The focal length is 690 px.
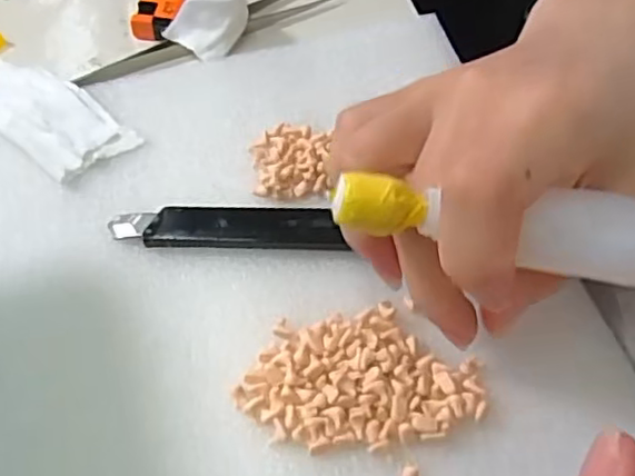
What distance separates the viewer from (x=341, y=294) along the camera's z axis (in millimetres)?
250

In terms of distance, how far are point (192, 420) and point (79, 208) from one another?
0.091m

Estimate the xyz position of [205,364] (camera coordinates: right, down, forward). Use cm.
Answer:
(-4.0, 4.2, 23.7)

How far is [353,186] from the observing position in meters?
0.182

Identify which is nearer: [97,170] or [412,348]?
[412,348]

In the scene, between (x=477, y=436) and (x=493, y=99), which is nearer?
(x=493, y=99)

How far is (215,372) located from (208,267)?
3.8cm

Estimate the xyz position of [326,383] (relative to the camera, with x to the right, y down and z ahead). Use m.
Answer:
(0.001, 0.046, 0.230)

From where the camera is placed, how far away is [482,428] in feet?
0.760

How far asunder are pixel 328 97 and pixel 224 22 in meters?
0.057

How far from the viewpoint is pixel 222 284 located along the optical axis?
0.818 ft

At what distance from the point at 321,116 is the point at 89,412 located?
0.147 metres

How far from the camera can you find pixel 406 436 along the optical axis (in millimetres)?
224

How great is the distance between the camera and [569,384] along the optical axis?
0.235 meters

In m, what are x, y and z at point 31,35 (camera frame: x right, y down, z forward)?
(-0.137, -0.097, 0.308)

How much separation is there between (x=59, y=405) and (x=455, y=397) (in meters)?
0.129

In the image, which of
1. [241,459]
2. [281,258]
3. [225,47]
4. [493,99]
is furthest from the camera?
[225,47]

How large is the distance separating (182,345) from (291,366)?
0.039 metres

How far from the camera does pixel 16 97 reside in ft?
0.915

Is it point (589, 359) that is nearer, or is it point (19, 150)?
point (589, 359)

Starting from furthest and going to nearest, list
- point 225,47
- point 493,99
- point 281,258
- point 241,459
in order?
point 225,47, point 281,258, point 241,459, point 493,99

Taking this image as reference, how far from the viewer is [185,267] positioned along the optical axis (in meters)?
0.252

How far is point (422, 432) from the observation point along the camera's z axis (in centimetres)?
22.6
